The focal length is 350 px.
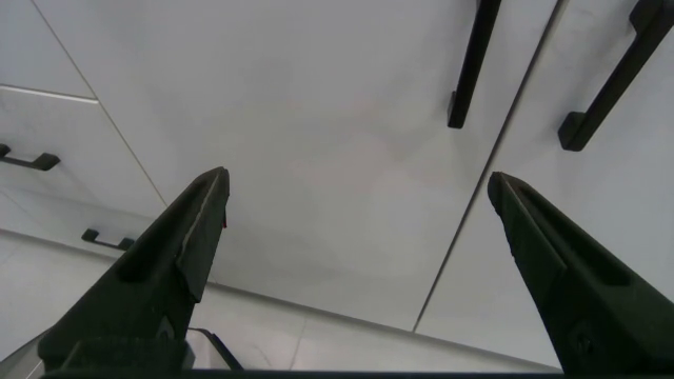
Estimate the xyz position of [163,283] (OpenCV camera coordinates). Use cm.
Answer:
(-3.9, 2.2, 7.8)

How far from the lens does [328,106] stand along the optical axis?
0.289m

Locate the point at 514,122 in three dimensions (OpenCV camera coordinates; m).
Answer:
(0.133, -0.048, 0.255)

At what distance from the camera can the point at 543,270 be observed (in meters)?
0.091

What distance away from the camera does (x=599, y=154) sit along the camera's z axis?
0.255 m

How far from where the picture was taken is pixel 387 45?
0.239m

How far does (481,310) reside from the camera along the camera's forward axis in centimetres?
45.8

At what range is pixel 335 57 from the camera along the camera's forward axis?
256 millimetres

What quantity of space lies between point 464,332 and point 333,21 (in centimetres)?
47.7

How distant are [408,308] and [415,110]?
342mm

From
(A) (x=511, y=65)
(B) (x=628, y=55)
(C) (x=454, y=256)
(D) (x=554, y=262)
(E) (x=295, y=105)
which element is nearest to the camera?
(D) (x=554, y=262)

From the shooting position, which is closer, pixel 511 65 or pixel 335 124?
pixel 511 65

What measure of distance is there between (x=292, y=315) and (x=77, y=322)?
617 millimetres

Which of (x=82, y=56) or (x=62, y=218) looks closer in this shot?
(x=82, y=56)

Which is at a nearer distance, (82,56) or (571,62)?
(571,62)

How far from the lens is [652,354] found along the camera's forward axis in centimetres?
6.2

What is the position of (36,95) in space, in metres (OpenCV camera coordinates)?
(-0.323, -0.099, 0.373)

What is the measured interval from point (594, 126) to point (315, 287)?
42.1 centimetres

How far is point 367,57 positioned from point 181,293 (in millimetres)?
211

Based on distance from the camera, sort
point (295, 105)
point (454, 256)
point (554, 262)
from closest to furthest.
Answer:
point (554, 262) → point (295, 105) → point (454, 256)

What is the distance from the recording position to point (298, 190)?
14.86 inches

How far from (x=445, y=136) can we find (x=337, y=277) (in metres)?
0.285

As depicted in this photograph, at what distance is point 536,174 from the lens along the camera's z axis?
282 millimetres
